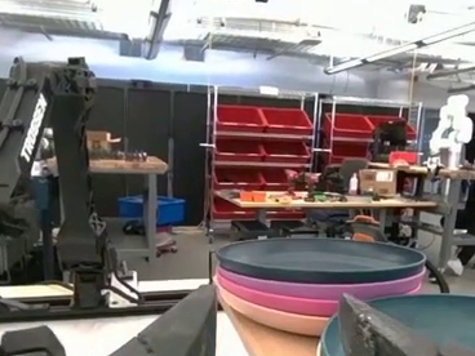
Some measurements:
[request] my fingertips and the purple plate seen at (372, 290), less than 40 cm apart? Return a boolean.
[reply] true
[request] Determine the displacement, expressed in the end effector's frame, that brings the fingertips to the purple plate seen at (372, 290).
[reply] right 9.7 cm, then down 10.1 cm, then forward 18.6 cm
